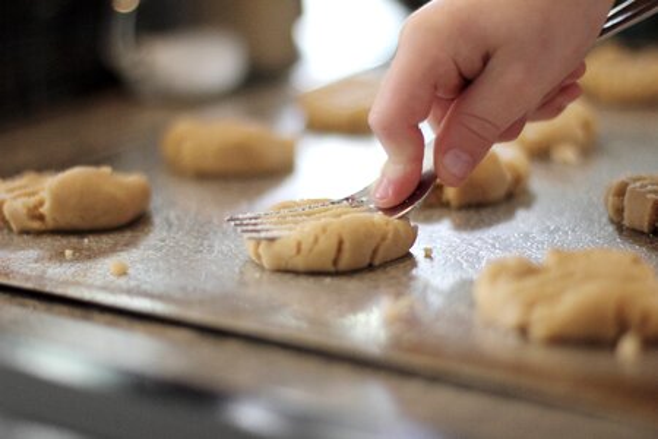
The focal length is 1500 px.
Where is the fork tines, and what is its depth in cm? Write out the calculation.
Location: (290, 218)
Endpoints: (237, 229), (364, 202)
Apparent span = sqrt((364 - 237)^2 + (229 - 202)^2) = 130 px
True span: about 4.3 cm
Depth = focal length * true span / apparent span = 1500 * 4.3 / 130 = 49.6 cm
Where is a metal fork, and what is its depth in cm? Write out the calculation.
Location: (351, 201)
Endpoints: (239, 230), (435, 180)
Apparent span = sqrt((435 - 239)^2 + (230 - 180)^2) = 202 px
True span: about 6.7 cm
Depth = focal length * true span / apparent span = 1500 * 6.7 / 202 = 49.8 cm
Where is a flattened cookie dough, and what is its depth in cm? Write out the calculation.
Location: (335, 242)
Endpoints: (249, 250), (416, 233)
Apparent span = sqrt((416 - 249)^2 + (250 - 233)^2) = 168 px
True span: about 5.4 cm
Depth = focal length * true span / apparent span = 1500 * 5.4 / 168 = 48.2 cm
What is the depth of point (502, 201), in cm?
57.6
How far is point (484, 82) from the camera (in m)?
0.463
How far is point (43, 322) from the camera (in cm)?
45.0
